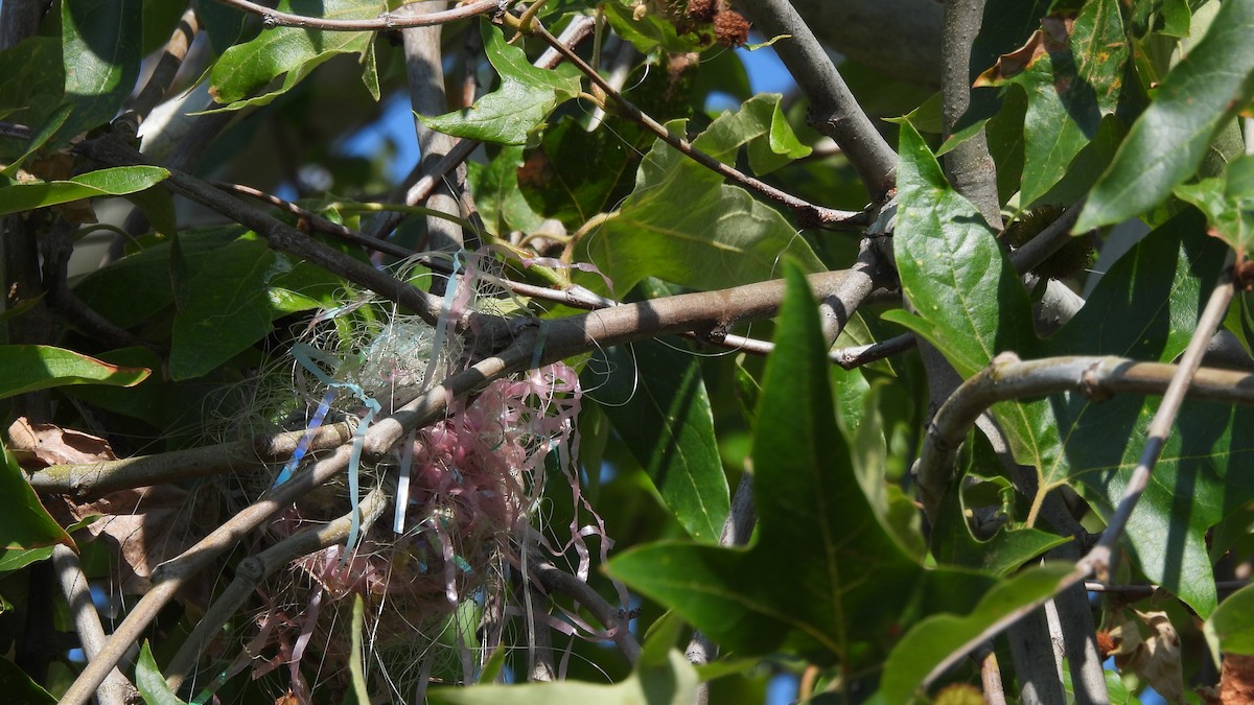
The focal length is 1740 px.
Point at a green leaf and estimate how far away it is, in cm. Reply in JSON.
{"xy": [802, 532], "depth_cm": 47.3}
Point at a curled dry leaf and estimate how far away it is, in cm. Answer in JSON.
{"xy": [145, 529], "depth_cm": 65.0}
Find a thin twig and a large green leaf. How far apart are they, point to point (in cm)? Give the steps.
Thin twig: pixel (707, 161), depth ≈ 66.7 cm
Large green leaf: pixel (1118, 424), depth ≈ 57.9 cm
Difference across the image ≈ 16.5 cm
Depth difference = 66.7 - 57.9 = 8.8 cm
Total distance = sqrt(difference across the image^2 + depth difference^2) = sqrt(16.5^2 + 8.8^2) = 18.7 cm
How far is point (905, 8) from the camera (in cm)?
90.9
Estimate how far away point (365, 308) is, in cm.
69.1
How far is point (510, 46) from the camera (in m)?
0.665
